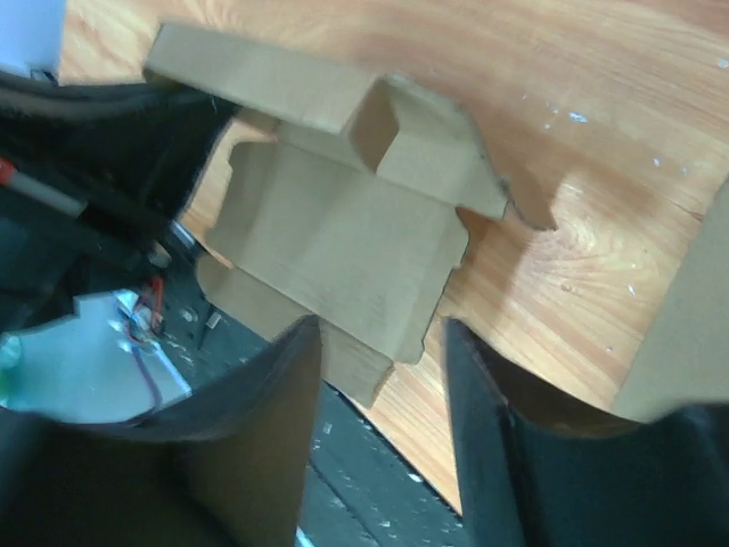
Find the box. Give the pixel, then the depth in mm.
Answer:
[351,239], 258 mm

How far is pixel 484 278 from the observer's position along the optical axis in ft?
0.82

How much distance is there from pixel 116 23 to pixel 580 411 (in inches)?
20.18

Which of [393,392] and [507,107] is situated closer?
[507,107]

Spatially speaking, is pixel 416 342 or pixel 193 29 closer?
pixel 193 29

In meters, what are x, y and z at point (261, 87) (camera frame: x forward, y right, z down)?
(0.173, -0.036, -0.066)

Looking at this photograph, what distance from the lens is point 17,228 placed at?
19.4cm

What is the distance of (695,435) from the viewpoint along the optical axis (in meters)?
0.03

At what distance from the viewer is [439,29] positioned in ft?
0.81

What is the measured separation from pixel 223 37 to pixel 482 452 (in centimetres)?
17.9

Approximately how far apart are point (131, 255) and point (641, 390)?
23.3cm

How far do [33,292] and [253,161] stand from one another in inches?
5.37

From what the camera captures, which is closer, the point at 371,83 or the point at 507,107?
the point at 371,83

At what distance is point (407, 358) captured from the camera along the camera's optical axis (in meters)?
0.24

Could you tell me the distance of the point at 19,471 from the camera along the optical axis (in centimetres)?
3.3

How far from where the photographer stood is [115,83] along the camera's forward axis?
0.748 feet

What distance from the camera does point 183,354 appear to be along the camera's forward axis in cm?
43.3

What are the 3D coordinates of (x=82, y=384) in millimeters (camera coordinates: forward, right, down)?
(591, -334, 132)
